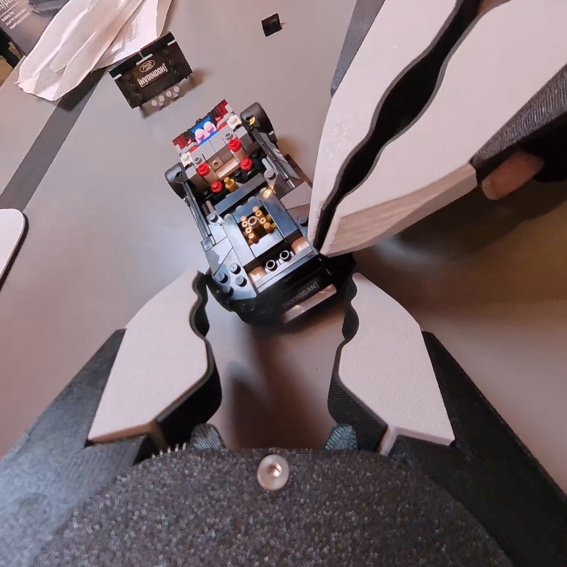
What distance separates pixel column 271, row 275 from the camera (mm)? The estimated depth of pixel column 271, row 275 from the camera is 124 mm.
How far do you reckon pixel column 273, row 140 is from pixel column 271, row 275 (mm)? The distance of pixel column 273, row 140 from pixel column 271, row 275 is about 104 mm.
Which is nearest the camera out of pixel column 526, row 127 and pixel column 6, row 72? Between pixel column 526, row 127 and pixel column 6, row 72, the one more in the foreground is pixel column 526, row 127.
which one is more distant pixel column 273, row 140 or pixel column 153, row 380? Of pixel column 273, row 140 and pixel column 153, row 380, the more distant from the viewpoint is pixel column 273, row 140.
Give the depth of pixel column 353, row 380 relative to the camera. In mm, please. The distance between the camera and pixel column 353, row 380 comes out to 71 mm.
